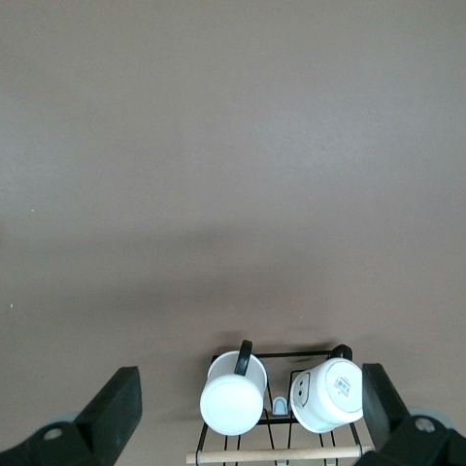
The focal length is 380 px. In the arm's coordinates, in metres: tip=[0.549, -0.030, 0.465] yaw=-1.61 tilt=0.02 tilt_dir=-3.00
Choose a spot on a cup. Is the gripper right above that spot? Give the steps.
Cup: at (232, 395)
Going straight down, the gripper lands at: (267, 233)
Offset right in the picture: about -0.050 m
Offset up in the picture: about -0.208 m
Picture right, in the arm's axes = (cos(yaw), sin(yaw)) = (cos(-1.61), sin(-1.61)) = (-0.039, -0.999)
Picture up, in the arm's axes = (-sin(yaw), cos(yaw)) = (0.999, -0.039)
Move = offset right * picture right + offset up * picture up = -0.050 * (-0.039, -0.999) + (-0.208) * (0.999, -0.039) = (-0.206, 0.058) m
Target = tip + move = (0.549, -0.030) + (-0.206, 0.058) = (0.343, 0.028) m
Distance to move = sqrt((-0.206)^2 + 0.058^2) = 0.214 m
Lined up (within 0.02 m)? 0.214 >= 0.02, so no
